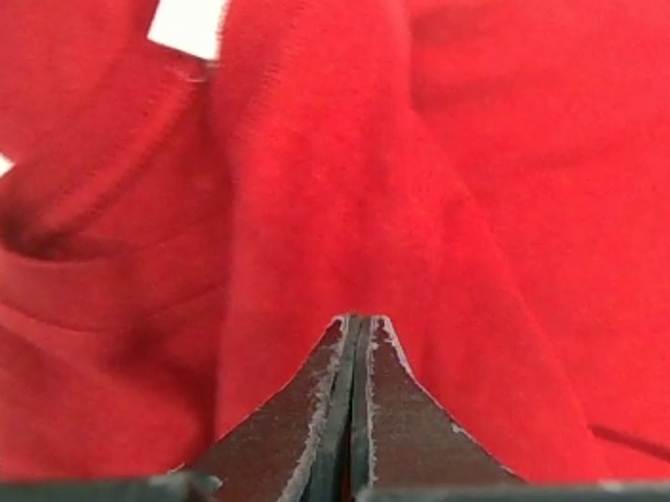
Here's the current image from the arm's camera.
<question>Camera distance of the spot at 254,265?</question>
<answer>8in</answer>
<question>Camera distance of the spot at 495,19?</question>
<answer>10in</answer>
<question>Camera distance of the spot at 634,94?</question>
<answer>10in</answer>
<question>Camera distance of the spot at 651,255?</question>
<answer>10in</answer>
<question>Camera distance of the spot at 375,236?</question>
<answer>9in</answer>
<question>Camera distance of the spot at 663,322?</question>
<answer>10in</answer>
